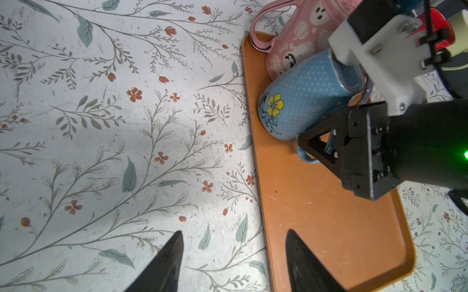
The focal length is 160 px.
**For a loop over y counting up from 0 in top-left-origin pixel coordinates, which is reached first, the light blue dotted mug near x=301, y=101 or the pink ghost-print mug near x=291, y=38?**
the pink ghost-print mug

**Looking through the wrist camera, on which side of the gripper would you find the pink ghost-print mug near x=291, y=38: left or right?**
right

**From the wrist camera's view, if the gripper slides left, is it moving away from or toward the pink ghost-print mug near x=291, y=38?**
away from

